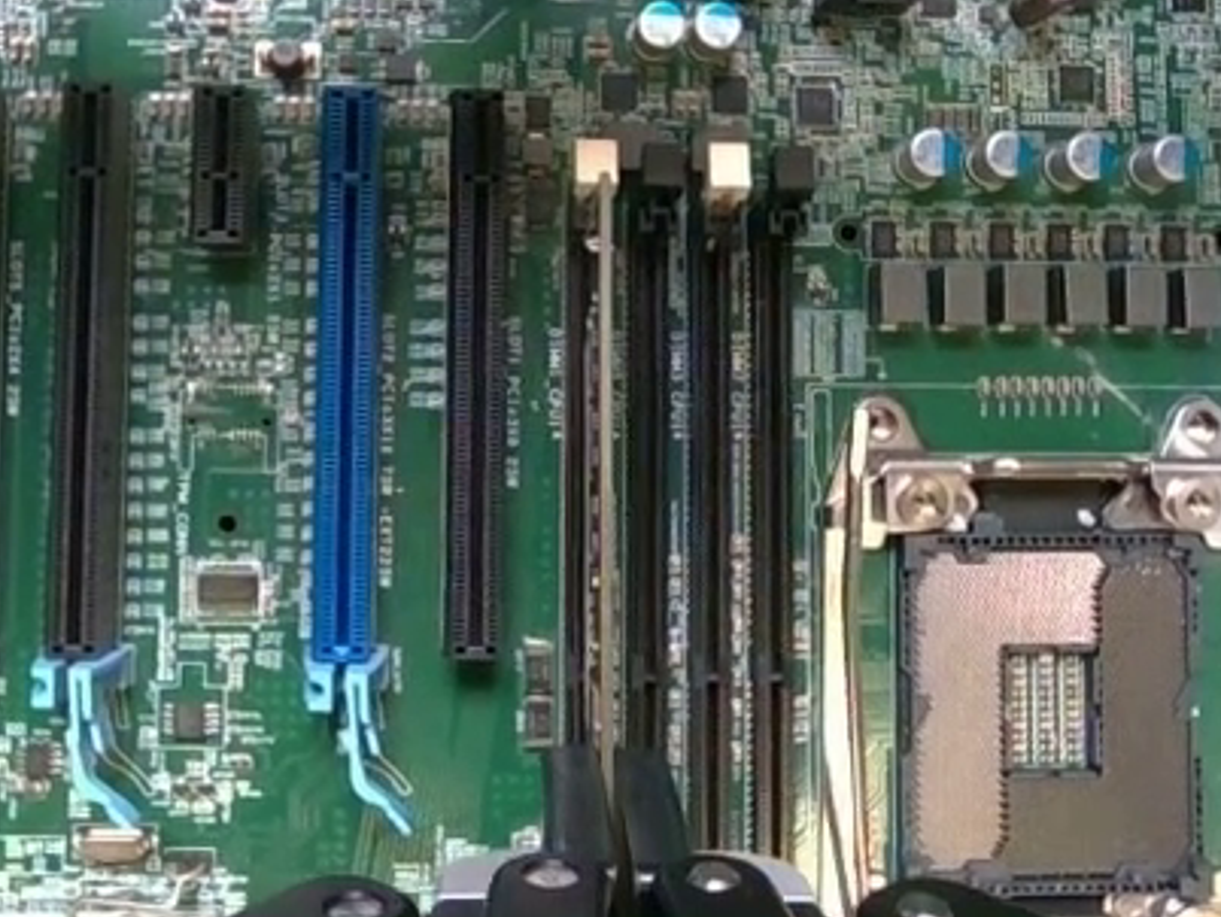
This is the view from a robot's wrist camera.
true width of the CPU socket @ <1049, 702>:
5.0 centimetres
